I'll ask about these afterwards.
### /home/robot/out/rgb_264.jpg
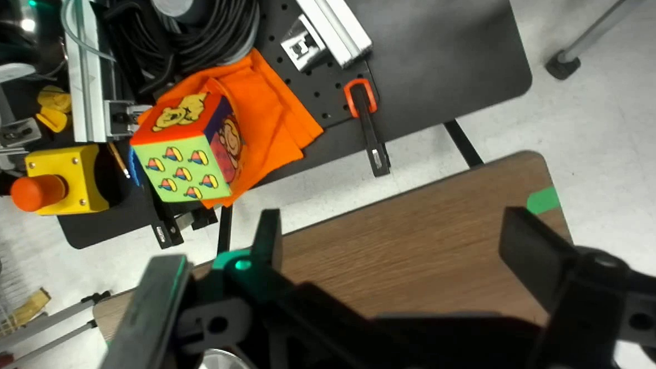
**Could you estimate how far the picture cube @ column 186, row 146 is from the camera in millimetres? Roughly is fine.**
About 356 millimetres.

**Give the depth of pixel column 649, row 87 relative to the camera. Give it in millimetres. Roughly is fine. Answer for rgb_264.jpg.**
It's roughly 1016 millimetres from the lens.

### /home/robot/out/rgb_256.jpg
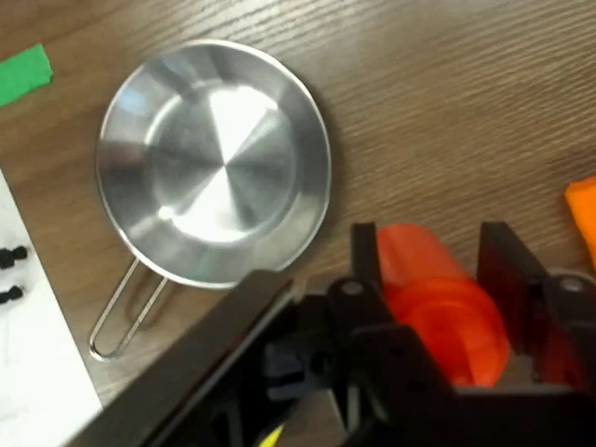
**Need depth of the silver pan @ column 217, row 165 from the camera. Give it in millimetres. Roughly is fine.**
Roughly 345 millimetres.

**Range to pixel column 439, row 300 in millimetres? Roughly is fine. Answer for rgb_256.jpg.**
The depth is 136 millimetres.

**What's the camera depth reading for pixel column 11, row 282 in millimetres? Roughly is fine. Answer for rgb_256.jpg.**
Maybe 1185 millimetres.

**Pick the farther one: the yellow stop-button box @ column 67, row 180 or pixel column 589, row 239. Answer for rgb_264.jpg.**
Pixel column 589, row 239.

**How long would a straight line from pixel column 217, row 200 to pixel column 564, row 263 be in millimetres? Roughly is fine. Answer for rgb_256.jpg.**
My estimate is 204 millimetres.

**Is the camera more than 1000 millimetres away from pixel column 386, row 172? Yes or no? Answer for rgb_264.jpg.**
no

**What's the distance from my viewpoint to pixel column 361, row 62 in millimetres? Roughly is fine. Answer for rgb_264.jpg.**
Looks like 429 millimetres.

